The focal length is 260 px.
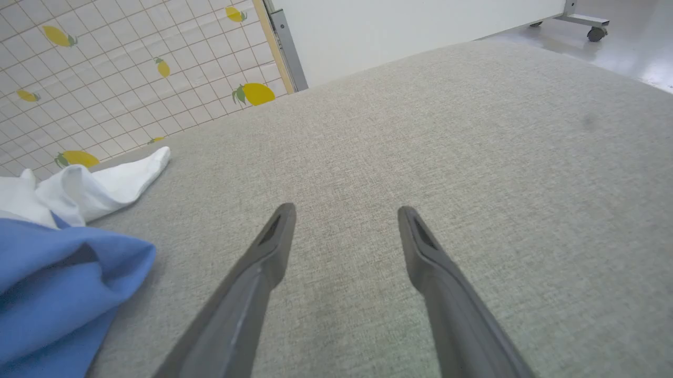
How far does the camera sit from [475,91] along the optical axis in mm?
227

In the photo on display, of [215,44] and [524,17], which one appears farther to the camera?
[524,17]

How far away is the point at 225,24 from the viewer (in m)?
0.651

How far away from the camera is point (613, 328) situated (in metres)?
0.087

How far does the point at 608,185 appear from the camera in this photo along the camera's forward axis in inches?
5.30

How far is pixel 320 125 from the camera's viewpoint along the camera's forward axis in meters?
0.233

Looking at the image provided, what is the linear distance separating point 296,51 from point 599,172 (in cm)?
92.5

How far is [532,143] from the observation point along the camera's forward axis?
166 millimetres

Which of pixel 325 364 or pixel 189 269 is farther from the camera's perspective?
pixel 189 269

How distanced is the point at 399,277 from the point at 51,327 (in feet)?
0.495

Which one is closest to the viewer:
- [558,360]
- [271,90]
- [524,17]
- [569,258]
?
[558,360]

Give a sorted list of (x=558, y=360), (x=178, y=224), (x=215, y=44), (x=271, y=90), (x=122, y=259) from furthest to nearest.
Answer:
(x=271, y=90) > (x=215, y=44) > (x=178, y=224) > (x=122, y=259) > (x=558, y=360)

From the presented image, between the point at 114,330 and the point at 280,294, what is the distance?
88 mm

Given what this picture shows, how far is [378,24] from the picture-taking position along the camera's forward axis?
90.2 cm

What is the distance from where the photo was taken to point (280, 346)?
10.4 cm

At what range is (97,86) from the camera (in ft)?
2.170

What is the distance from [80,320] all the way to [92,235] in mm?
39

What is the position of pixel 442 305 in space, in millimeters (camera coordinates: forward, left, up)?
(66, -27, -30)

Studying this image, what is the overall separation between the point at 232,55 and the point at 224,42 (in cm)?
3.6

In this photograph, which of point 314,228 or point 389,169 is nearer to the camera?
point 314,228

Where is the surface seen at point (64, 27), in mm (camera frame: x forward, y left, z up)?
(567, 641, 380)

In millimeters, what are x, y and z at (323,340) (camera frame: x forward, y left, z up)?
(102, 5, -60)

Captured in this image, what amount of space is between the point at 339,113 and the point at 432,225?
14.9 cm
